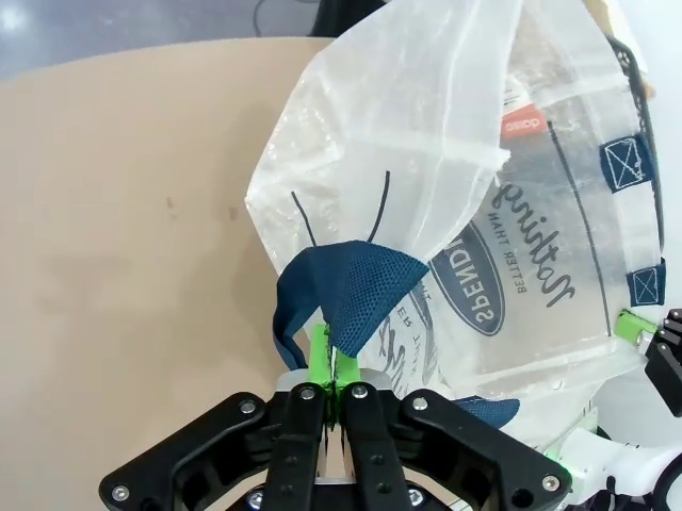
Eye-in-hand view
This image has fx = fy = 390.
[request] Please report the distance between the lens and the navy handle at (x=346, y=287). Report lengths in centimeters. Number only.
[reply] 13.9
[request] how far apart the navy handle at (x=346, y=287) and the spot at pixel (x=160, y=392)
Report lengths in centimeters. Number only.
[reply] 26.1
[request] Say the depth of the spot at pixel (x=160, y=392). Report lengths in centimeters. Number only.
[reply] 30.9
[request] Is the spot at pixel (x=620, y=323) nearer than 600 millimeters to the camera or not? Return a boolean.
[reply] True
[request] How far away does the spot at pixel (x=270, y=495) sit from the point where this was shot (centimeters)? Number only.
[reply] 7.0
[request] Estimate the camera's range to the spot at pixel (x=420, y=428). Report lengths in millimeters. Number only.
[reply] 98
